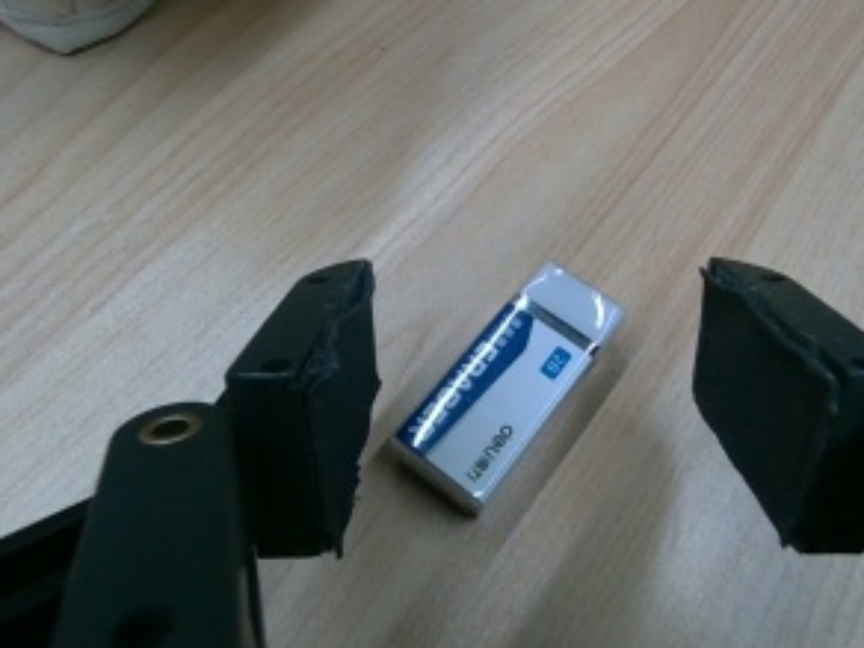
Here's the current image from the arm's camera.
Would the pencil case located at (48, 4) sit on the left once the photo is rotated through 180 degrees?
No.

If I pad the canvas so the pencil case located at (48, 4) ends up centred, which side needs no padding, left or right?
Right.

